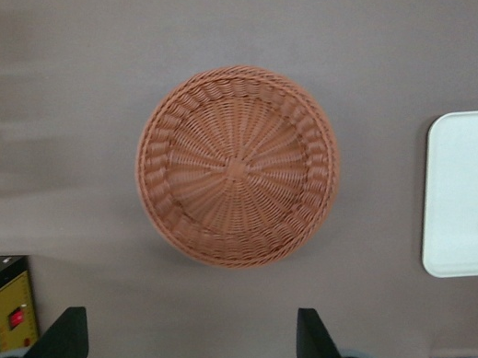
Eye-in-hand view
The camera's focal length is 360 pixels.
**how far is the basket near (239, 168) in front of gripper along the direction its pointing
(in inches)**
16 in

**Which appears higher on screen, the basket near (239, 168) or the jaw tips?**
the basket near (239, 168)

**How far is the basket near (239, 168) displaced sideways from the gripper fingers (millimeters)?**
41 mm right

